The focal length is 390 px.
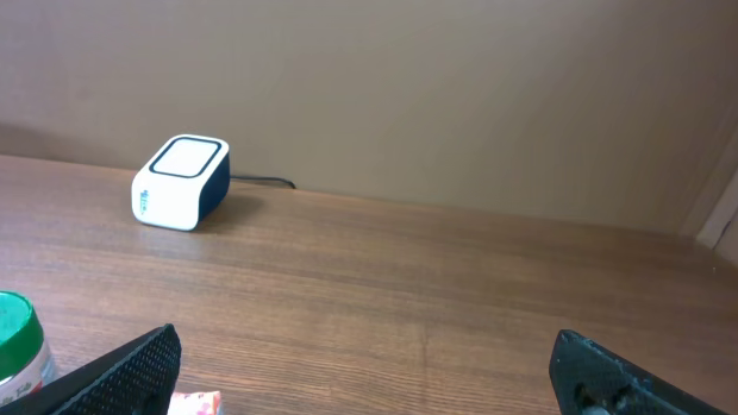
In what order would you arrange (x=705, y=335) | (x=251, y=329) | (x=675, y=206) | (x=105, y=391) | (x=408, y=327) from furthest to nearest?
(x=675, y=206)
(x=705, y=335)
(x=408, y=327)
(x=251, y=329)
(x=105, y=391)

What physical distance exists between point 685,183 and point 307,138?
0.607 metres

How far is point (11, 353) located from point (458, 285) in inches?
15.02

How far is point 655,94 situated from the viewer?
0.559 metres

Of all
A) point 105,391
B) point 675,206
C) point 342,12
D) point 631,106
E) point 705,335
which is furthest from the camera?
point 675,206

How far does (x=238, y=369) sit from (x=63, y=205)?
389 millimetres

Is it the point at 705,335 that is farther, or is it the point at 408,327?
the point at 705,335

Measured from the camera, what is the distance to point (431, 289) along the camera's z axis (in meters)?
0.434

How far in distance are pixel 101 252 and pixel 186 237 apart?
0.088 metres

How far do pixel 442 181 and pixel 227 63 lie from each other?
375 millimetres

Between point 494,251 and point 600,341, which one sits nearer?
point 600,341

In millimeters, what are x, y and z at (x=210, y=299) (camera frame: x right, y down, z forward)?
(-156, 90, 377)

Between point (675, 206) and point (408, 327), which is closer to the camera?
point (408, 327)

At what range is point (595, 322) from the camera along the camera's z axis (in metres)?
0.414

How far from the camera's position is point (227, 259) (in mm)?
440

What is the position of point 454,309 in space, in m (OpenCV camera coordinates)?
(0.089, 0.107, 0.406)

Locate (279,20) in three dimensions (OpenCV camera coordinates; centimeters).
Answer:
(-12.6, -26.2, 53.5)

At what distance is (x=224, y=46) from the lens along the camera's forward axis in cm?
55.4

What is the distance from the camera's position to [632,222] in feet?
2.130

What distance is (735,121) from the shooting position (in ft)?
1.872

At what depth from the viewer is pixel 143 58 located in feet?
1.853

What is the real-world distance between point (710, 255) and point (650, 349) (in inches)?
13.01

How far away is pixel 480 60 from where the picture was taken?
0.548 meters
